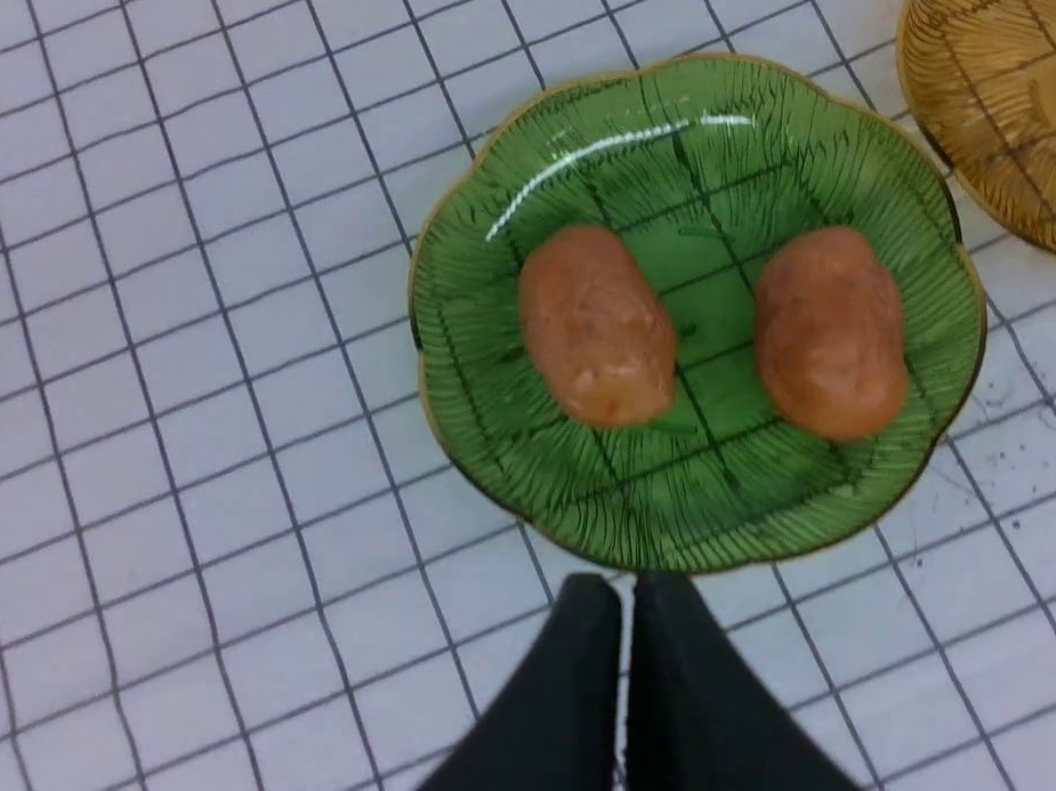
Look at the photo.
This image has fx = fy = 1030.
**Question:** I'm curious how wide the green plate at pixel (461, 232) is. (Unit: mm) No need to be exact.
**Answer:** Roughly 243 mm

